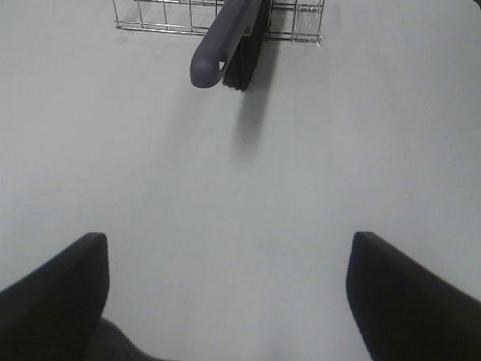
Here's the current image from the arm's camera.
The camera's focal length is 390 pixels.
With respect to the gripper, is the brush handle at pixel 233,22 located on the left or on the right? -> Confirmed: right.
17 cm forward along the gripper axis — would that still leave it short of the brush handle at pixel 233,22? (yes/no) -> yes
